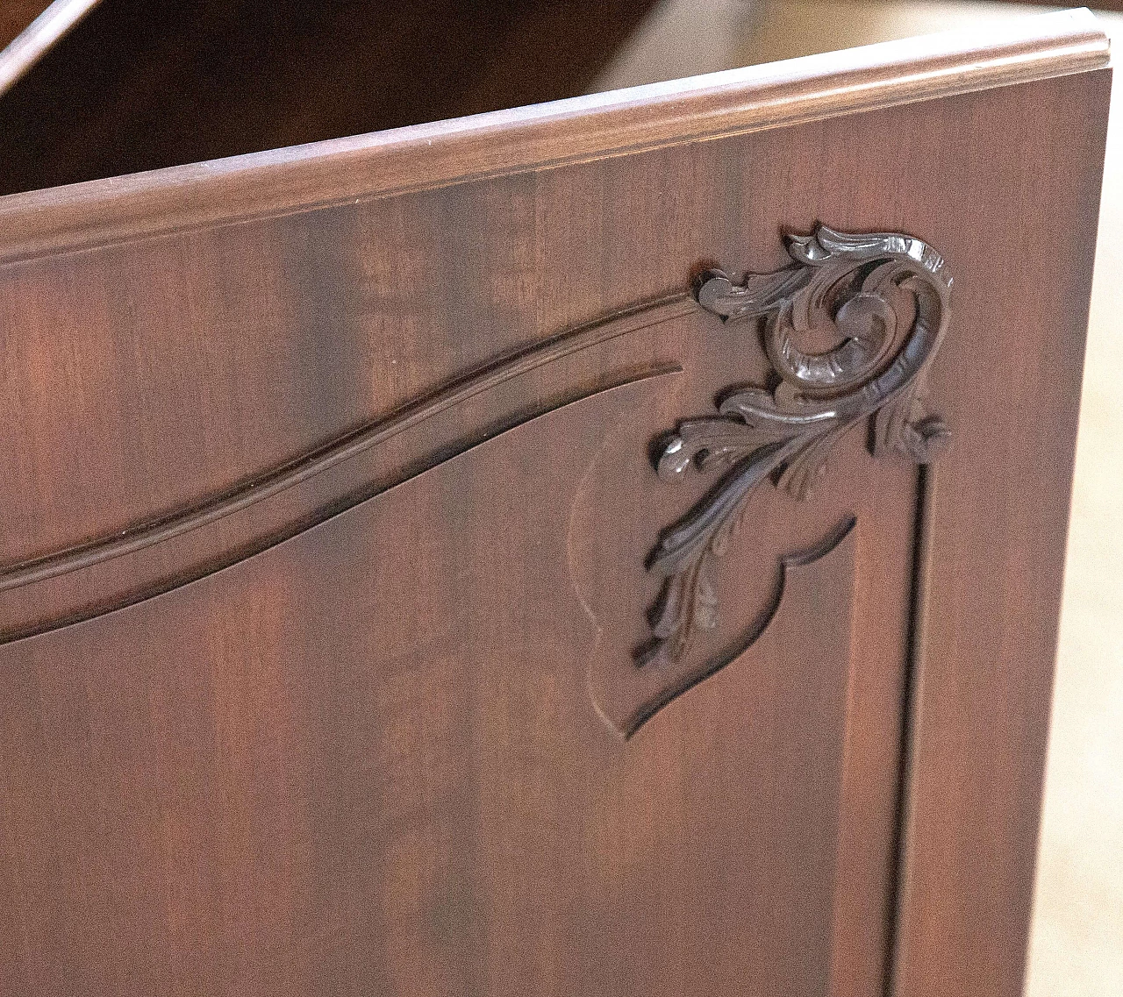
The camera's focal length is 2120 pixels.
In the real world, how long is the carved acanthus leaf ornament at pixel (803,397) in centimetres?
About 16.0cm
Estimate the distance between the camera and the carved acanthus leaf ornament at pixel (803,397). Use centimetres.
About 67.8cm
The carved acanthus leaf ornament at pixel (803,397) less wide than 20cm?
Yes
